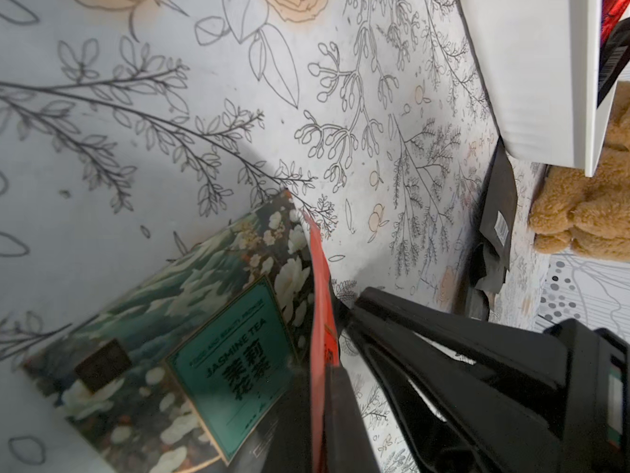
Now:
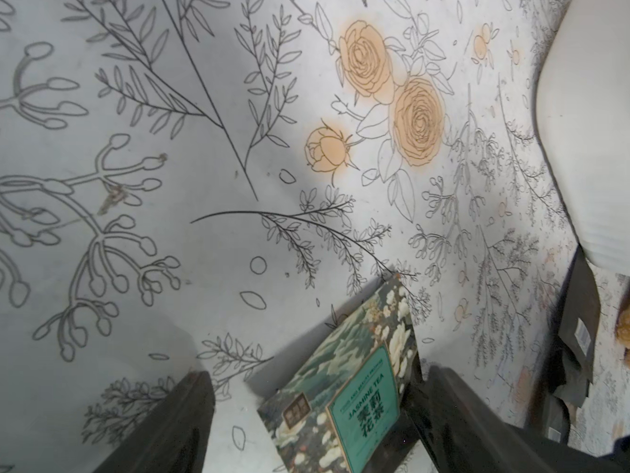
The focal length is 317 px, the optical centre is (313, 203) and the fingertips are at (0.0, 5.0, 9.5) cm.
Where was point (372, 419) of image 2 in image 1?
[251, 377]
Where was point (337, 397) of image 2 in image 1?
[183, 346]
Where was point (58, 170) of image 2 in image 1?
out of view
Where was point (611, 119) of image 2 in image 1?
out of view
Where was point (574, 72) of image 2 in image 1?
out of view
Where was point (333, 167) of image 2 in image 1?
[127, 4]
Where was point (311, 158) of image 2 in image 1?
out of view
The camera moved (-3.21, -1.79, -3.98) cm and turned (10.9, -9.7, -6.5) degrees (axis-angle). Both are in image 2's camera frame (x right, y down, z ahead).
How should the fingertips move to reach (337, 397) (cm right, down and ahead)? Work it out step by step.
Match in image 1: (183, 346)
Lens distortion: small
Corrected for the turn = (183, 346) rotated by (-10.9, 9.7, 6.5) degrees = (213, 400)
Disparity in x = 213 − 337 = -124 px
Pixels from centre = 213 − 313 = -100 px
Depth = (focal length × move right − pixels from centre × move ahead) ÷ disparity = (317 × (-3.21) − (-100) × (-3.98)) ÷ (-124) = (-1017.57 − 398) ÷ (-124) = -1415.57 ÷ (-124) = 11.4 cm
Right of the camera ≈ 0.9 cm
Down from the camera ≈ 6.5 cm
Offset = (right, down, depth) − fingertips = (0.9, 6.5, 11.4) − (0.0, 5.0, 9.5) = (0.9, 1.5, 1.9) cm
Between the fingers? no
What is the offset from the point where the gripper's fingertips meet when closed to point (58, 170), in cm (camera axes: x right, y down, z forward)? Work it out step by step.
Match in image 1: out of view, so can't triangulate
Estimated depth ≈ 7.7 cm
Right of the camera = (x − centre x) × depth ÷ focal length = (58 − 313) × 7.7 ÷ 317 = -6.2 cm
Down from the camera = (y − centre y) × depth ÷ focal length = (170 − 203) × 7.7 ÷ 317 = -0.8 cm
Offset = (right, down, depth) − fingertips = (-6.2, -0.8, 7.7) − (0.0, 5.0, 9.5) = (-6.2, -5.8, -1.8) cm
Between the fingers? no
